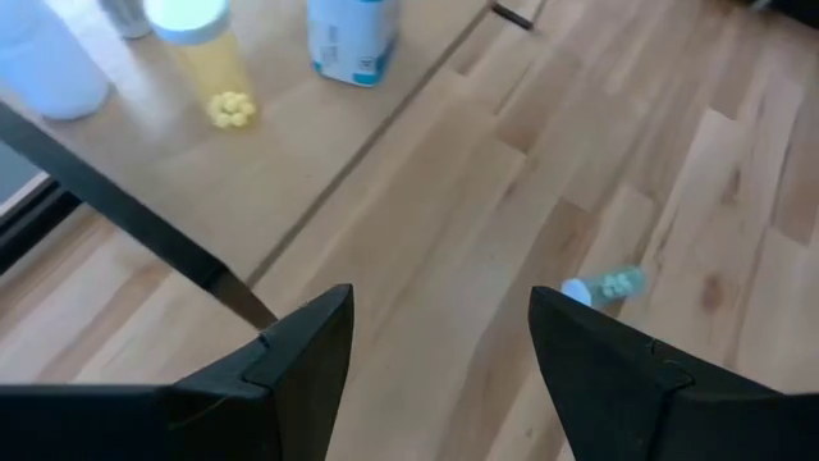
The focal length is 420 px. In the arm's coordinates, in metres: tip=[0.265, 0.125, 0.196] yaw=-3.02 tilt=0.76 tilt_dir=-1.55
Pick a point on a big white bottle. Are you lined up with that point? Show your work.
Big white bottle: at (49, 71)
Spot straight below the gripper: (398, 373)
Offset right in the image ≈ -0.153 m
Offset up in the image ≈ 0.098 m
Image right, in the arm's axes = (cos(yaw), sin(yaw)) = (cos(-3.02), sin(-3.02)) = (-0.993, -0.121)
Image up, in the arm's axes = (-sin(yaw), cos(yaw)) = (0.121, -0.993)
Move = offset right * image right + offset up * image up = -0.153 * (-0.993, -0.121) + 0.098 * (0.121, -0.993) = (0.164, -0.079) m
New position = tip + move = (0.265, 0.125) + (0.164, -0.079) = (0.429, 0.046) m
Length of the move = sqrt(0.164^2 + (-0.079)^2) = 0.182 m
Lined up (within 0.02 m)? 0.182 >= 0.02, so no
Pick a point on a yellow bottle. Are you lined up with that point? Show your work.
Yellow bottle: at (188, 21)
Spot straight below the gripper: (398, 373)
Offset right in the image ≈ -0.086 m
Offset up in the image ≈ 0.094 m
Image right, in the arm's axes = (cos(yaw), sin(yaw)) = (cos(-3.02), sin(-3.02)) = (-0.993, -0.121)
Image up, in the arm's axes = (-sin(yaw), cos(yaw)) = (0.121, -0.993)
Move = offset right * image right + offset up * image up = -0.086 * (-0.993, -0.121) + 0.094 * (0.121, -0.993) = (0.097, -0.083) m
New position = tip + move = (0.265, 0.125) + (0.097, -0.083) = (0.362, 0.042) m
Length of the move = sqrt(0.097^2 + (-0.083)^2) = 0.128 m
Lined up (within 0.02 m)? 0.128 >= 0.02, so no
